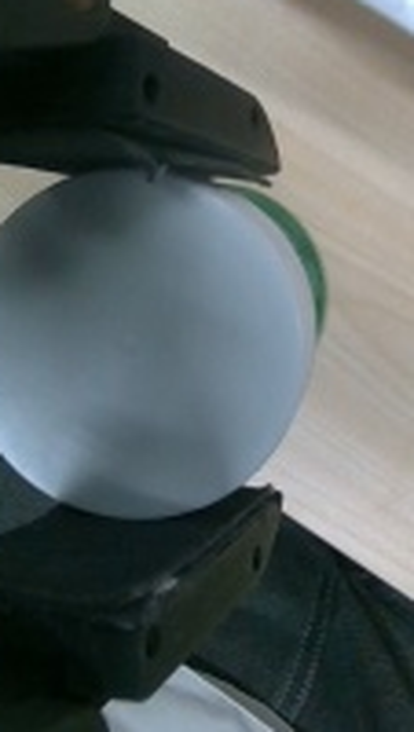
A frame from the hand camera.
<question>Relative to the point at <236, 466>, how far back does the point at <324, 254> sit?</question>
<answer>The point at <324, 254> is farther by 15.6 centimeters.</answer>
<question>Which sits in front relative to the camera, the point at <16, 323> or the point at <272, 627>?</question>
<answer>The point at <16, 323> is closest.</answer>
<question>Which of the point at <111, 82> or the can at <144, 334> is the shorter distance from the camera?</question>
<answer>The point at <111, 82> sits closer.</answer>
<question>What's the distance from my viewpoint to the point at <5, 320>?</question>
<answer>Estimated at 9.4 centimeters.</answer>
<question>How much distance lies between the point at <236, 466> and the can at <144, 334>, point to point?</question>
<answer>Around 1.8 centimeters, point to point.</answer>
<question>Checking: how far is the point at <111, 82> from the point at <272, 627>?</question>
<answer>About 34.1 centimeters apart.</answer>
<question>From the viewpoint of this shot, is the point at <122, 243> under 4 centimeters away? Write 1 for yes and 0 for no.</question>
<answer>0</answer>
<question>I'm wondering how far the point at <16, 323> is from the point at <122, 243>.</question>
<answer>Close to 1.6 centimeters.</answer>
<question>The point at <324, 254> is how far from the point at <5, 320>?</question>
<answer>Close to 17.0 centimeters.</answer>
